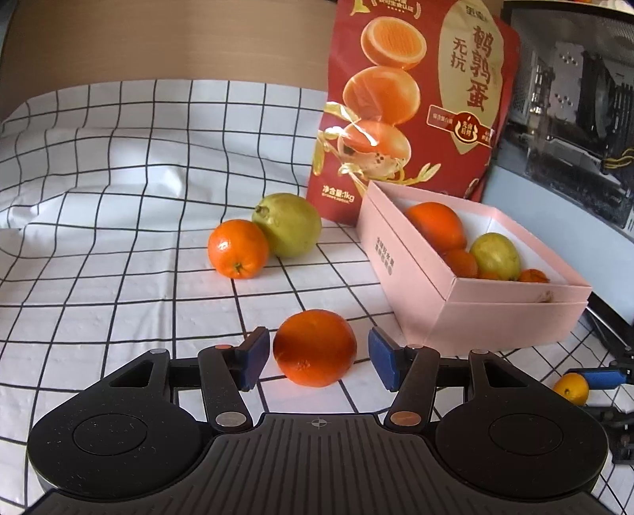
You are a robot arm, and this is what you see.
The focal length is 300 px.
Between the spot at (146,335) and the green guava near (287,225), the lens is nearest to the spot at (146,335).
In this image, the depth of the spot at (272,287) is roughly 24.0cm.
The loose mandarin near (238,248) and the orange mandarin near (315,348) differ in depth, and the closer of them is the orange mandarin.
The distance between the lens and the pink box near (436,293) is 17.7cm.
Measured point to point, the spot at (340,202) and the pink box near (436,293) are 21.4cm apart.
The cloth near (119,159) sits 25.5cm from the camera.
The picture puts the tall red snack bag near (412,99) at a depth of 29.3cm.
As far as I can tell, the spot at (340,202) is 36.3cm from the camera.
